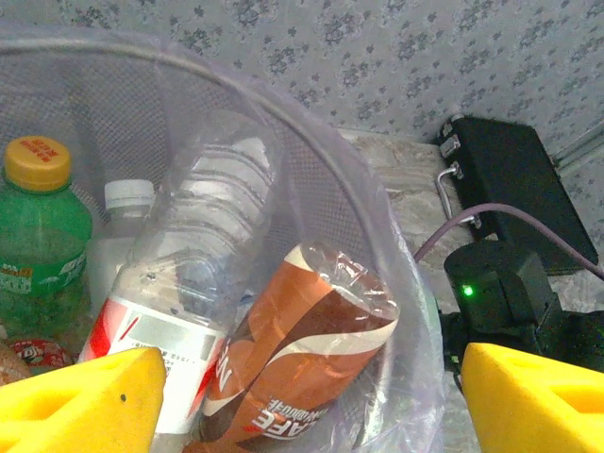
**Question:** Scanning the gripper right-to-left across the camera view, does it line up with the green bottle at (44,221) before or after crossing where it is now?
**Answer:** after

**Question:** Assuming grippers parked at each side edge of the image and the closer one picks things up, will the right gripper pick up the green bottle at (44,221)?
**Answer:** no

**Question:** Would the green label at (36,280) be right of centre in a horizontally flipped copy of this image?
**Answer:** yes

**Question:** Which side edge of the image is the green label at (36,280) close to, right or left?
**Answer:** left

